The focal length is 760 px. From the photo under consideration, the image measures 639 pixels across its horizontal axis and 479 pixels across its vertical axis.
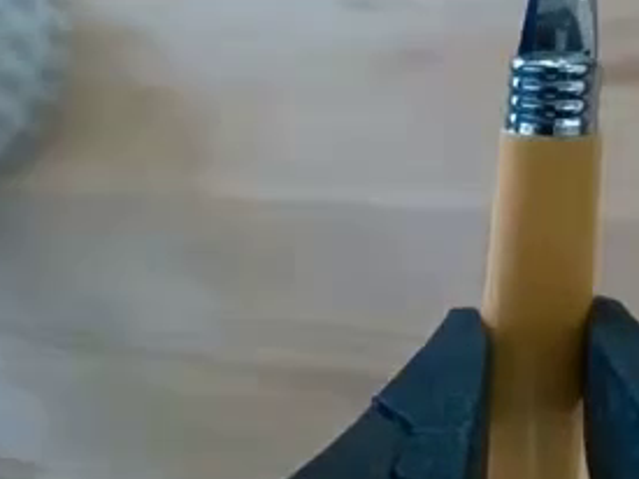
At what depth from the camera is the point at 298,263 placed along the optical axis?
29.9cm

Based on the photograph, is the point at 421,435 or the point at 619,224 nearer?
the point at 421,435

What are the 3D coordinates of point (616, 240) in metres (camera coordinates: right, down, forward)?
(0.098, 0.001, 0.237)

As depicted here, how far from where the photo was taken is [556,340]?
98mm

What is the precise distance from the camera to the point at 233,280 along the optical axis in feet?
1.033

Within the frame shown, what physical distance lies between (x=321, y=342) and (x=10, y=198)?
0.176 metres

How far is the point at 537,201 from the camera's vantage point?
0.096m

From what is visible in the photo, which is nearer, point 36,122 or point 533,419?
point 533,419

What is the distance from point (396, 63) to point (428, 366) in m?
0.212

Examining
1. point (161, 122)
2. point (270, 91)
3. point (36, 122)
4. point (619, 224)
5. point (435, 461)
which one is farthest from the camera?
point (36, 122)

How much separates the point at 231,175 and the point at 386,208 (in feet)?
0.234

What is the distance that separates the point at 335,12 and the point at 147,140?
0.333 feet

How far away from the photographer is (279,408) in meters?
0.303

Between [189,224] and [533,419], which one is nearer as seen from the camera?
[533,419]

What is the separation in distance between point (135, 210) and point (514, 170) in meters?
0.265

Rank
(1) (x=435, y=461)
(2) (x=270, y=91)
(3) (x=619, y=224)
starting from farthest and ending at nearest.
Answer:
1. (2) (x=270, y=91)
2. (3) (x=619, y=224)
3. (1) (x=435, y=461)

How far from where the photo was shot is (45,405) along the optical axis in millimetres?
365

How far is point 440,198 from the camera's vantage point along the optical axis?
27.0 cm

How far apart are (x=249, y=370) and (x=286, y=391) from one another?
1.9cm

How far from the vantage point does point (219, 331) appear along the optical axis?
0.318 metres

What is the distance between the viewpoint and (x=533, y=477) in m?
0.102

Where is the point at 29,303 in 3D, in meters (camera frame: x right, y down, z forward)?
(-0.129, 0.029, 0.371)

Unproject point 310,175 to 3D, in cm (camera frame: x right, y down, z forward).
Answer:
(-0.2, -2.5, 29.7)
